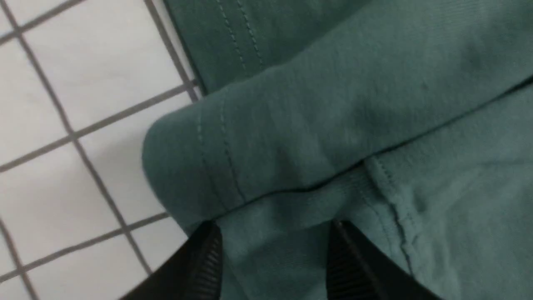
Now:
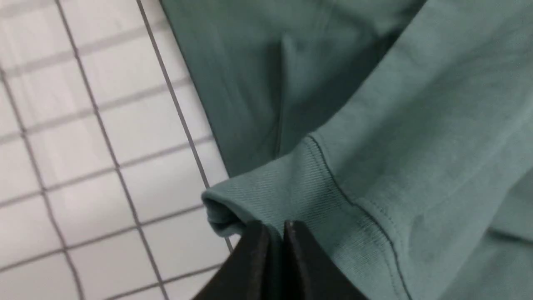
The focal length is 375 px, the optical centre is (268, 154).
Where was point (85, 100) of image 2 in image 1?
out of view
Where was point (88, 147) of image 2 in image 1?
out of view
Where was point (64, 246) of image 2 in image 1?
out of view
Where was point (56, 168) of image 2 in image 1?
out of view
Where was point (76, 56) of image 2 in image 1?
out of view
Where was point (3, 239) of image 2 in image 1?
out of view
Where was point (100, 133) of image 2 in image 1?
out of view
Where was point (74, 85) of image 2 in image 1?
out of view
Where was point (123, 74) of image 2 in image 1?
out of view
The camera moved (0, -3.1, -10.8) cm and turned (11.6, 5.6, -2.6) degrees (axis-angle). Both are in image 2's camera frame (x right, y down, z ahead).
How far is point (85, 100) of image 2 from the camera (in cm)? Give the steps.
Same point in image 1: out of view, so can't triangulate
Depth: about 23.0 cm
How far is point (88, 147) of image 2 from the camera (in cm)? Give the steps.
Same point in image 1: out of view, so can't triangulate
Depth: about 22.9 cm
